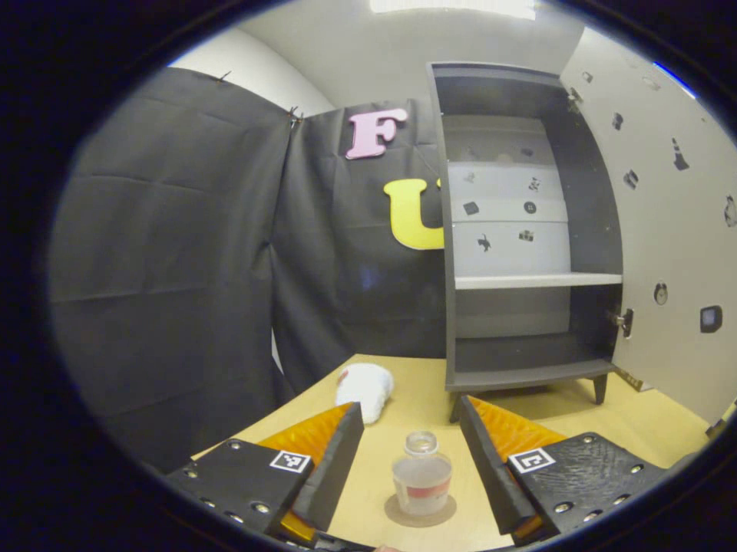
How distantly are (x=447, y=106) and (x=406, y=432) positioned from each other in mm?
1039

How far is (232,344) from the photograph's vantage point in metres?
0.824

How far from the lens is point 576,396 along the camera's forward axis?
1.184 ft

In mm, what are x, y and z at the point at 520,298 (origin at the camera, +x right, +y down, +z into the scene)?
(412, 71, 577)

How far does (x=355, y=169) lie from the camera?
3.261ft

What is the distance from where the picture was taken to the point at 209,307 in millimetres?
768

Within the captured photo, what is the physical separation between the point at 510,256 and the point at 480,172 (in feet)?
1.026

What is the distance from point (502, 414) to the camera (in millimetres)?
98

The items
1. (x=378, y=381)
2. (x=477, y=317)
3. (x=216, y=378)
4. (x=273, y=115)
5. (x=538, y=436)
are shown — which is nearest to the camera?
(x=538, y=436)

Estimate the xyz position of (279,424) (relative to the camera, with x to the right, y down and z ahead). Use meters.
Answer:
(-0.229, 0.390, 0.455)

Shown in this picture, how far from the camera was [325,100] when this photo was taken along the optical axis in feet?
7.352

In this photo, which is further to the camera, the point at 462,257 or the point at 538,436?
the point at 462,257

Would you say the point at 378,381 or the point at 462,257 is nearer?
the point at 378,381

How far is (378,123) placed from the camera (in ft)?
3.287

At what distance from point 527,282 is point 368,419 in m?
0.458

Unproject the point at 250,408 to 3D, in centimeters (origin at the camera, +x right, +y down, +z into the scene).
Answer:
(-52.6, 61.5, 80.8)

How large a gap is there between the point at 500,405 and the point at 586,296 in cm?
37.9

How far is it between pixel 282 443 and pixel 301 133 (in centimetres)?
144.2

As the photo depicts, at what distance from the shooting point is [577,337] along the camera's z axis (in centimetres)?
45.6

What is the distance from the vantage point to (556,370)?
336 mm

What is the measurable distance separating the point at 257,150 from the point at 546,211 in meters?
1.252

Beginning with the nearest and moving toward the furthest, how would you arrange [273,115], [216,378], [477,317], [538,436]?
1. [538,436]
2. [477,317]
3. [216,378]
4. [273,115]
